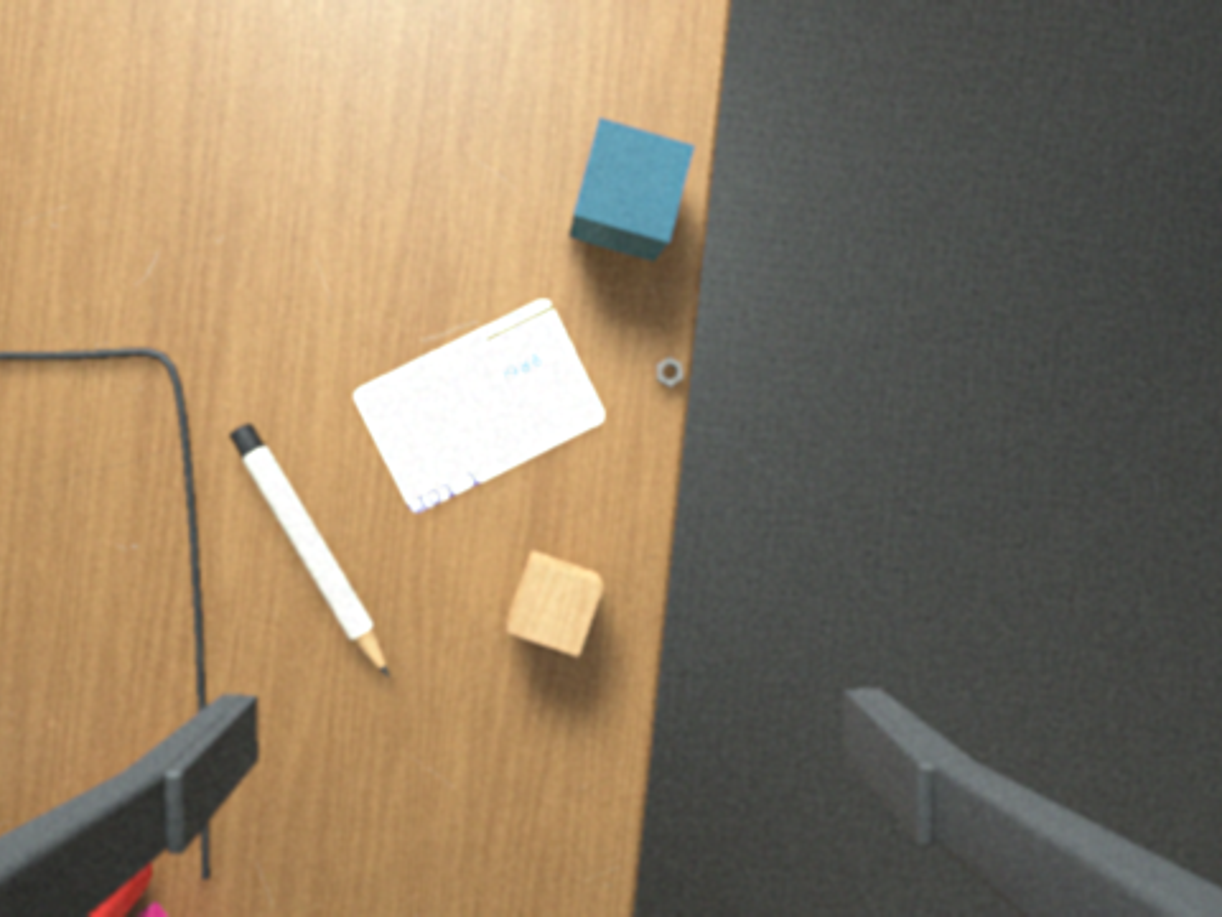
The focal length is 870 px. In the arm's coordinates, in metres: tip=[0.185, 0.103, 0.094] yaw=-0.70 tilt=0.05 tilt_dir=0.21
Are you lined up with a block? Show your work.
Block: at (553, 602)
Spot straight below the gripper: (537, 566)
Gap right in the picture ≈ 0.006 m
Gap up in the picture ≈ -0.013 m
Picture right, in the arm's axes = (cos(yaw), sin(yaw)) = (cos(-0.70), sin(-0.70)) = (0.765, -0.644)
Picture up, in the arm's axes = (-sin(yaw), cos(yaw)) = (0.644, 0.765)
Move = gap right * picture right + gap up * picture up = 0.006 * (0.765, -0.644) + (-0.013) * (0.644, 0.765) = (-0.004, -0.014) m
Goal = tip + move = (0.185, 0.103) + (-0.004, -0.014) = (0.181, 0.089) m
Distance to move = sqrt((-0.004)^2 + (-0.014)^2) = 0.015 m
Lined up (within 0.02 m)? 0.015 < 0.02, so yes
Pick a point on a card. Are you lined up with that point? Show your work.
Card: at (479, 406)
Spot straight below the gripper: (537, 566)
Gap right in the picture ≈ -0.022 m
Gap up in the picture ≈ 0.061 m
Picture right, in the arm's axes = (cos(yaw), sin(yaw)) = (cos(-0.70), sin(-0.70)) = (0.765, -0.644)
Picture up, in the arm's axes = (-sin(yaw), cos(yaw)) = (0.644, 0.765)
Move = gap right * picture right + gap up * picture up = -0.022 * (0.765, -0.644) + 0.061 * (0.644, 0.765) = (0.022, 0.061) m
Goal = tip + move = (0.185, 0.103) + (0.022, 0.061) = (0.207, 0.164) m
Distance to move = sqrt(0.022^2 + 0.061^2) = 0.065 m
Lined up (within 0.02 m)? 0.065 >= 0.02, so no
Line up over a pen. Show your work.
Pen: at (306, 541)
Spot straight below the gripper: (537, 566)
Gap right in the picture ≈ -0.089 m
Gap up in the picture ≈ 0.009 m
Picture right, in the arm's axes = (cos(yaw), sin(yaw)) = (cos(-0.70), sin(-0.70)) = (0.765, -0.644)
Picture up, in the arm's axes = (-sin(yaw), cos(yaw)) = (0.644, 0.765)
Move = gap right * picture right + gap up * picture up = -0.089 * (0.765, -0.644) + 0.009 * (0.644, 0.765) = (-0.062, 0.064) m
Goal = tip + move = (0.185, 0.103) + (-0.062, 0.064) = (0.123, 0.167) m
Distance to move = sqrt((-0.062)^2 + 0.064^2) = 0.089 m
Lined up already (within 0.02 m)? 0.089 >= 0.02, so no
